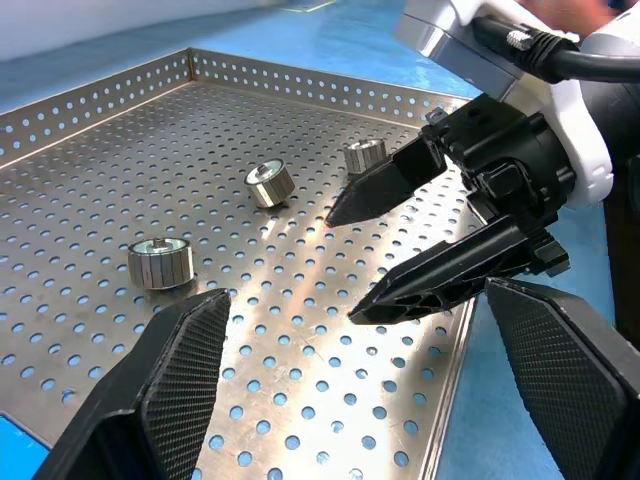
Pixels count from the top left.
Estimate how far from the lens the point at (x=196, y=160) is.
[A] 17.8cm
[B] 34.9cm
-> B
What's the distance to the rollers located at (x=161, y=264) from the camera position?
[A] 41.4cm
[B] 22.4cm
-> B
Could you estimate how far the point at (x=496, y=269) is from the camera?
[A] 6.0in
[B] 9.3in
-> A
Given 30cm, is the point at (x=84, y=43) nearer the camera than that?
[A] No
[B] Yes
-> A
